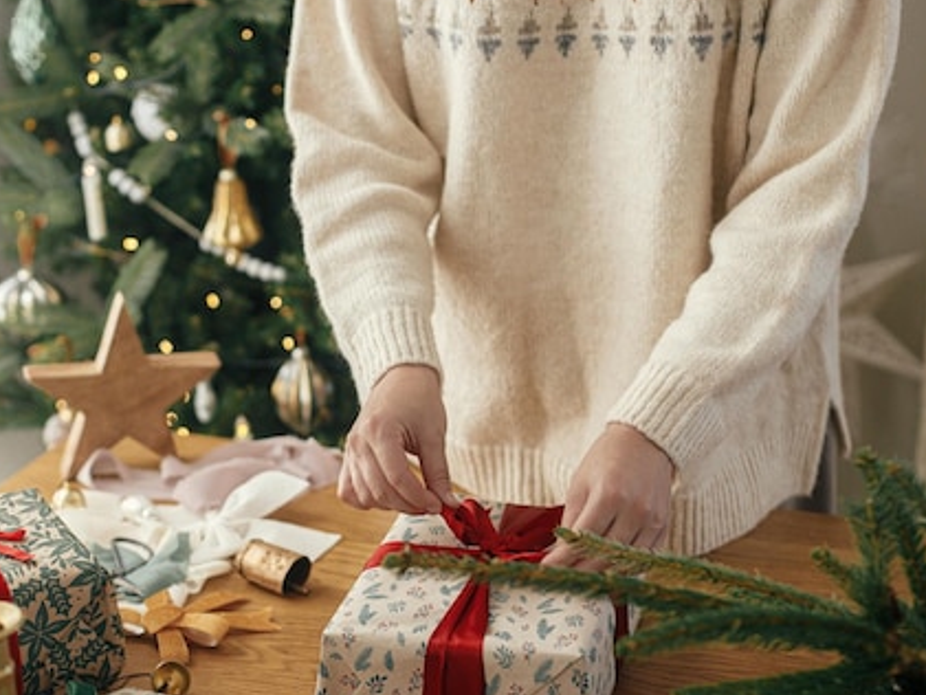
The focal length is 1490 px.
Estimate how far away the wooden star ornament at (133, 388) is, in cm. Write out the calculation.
Opposite edges: (59, 480), (217, 354)
True size ≈ 21.5 cm
Apparent size = sqrt((217 - 59)^2 + (480 - 354)^2) = 202 px
Distance from the camera = focal length * true size / apparent size = 1490 * 21.5 / 202 = 158.6 cm
